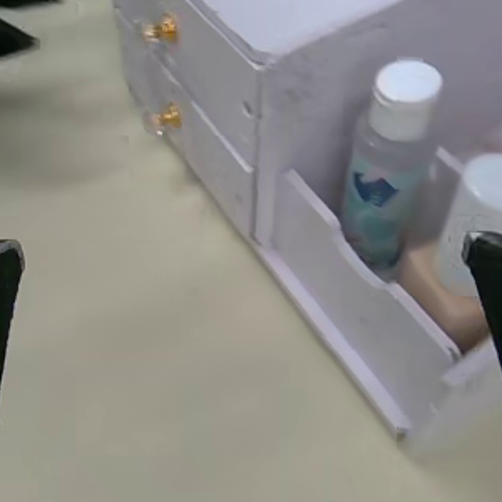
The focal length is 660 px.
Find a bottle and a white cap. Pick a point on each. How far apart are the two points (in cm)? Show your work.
Bottle: at (392, 141), depth ≈ 23.4 cm
White cap: at (407, 82), depth ≈ 22.4 cm
Difference in the image plane ≈ 1.9 cm
Depth difference = 23.4 - 22.4 = 1.0 cm
Total distance = √(difference in the image plane² + depth difference²) = √(1.9² + 1.0²) = 2.1 cm
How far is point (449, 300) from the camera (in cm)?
22.1
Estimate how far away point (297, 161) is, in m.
0.274
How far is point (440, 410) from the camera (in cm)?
22.3
